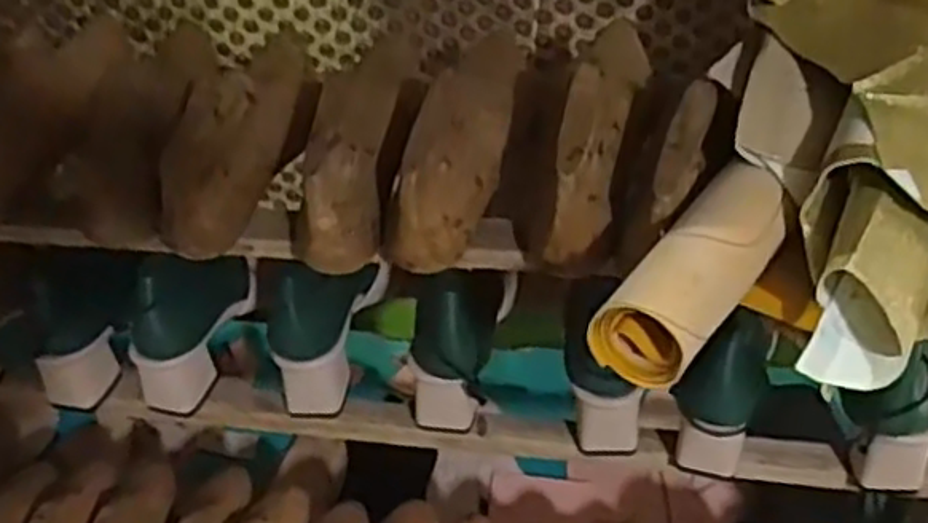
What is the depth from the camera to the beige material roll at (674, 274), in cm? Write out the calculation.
Opposite edges: (772, 175), (616, 374)
Actual span across the view ≈ 13.0 cm
Span in the image = √((772 - 616)² + (374 - 175)²) = 253 px
Focal length ≈ 940 px
Depth = focal length × actual span / span in the image = 940 × 13.0 / 253 = 48.3 cm
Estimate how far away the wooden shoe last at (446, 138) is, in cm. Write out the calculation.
Opposite edges: (491, 33), (429, 273)
Actual span across the view ≈ 16.5 cm
Span in the image = √((491 - 429)² + (273 - 33)²) = 248 px
Depth = focal length × actual span / span in the image = 940 × 16.5 / 248 = 62.5 cm
